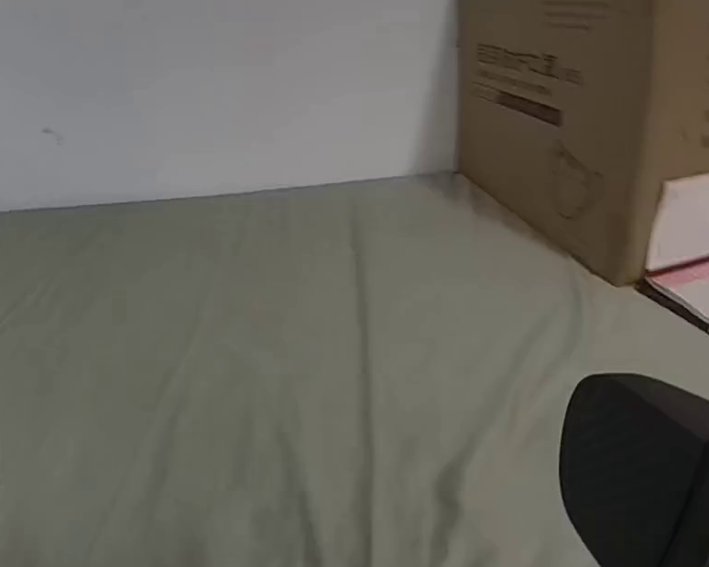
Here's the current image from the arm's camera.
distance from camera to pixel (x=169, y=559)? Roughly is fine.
It's 0.38 m away.
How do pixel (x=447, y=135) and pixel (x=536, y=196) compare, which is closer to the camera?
Should be pixel (x=536, y=196).
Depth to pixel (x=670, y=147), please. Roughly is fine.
Depth: 0.64 m.
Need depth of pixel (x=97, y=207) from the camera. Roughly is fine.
It's roughly 1.05 m from the lens.
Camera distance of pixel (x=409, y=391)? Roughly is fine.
It's 0.57 m away.
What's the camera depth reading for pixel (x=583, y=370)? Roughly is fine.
It's roughly 0.57 m from the lens.
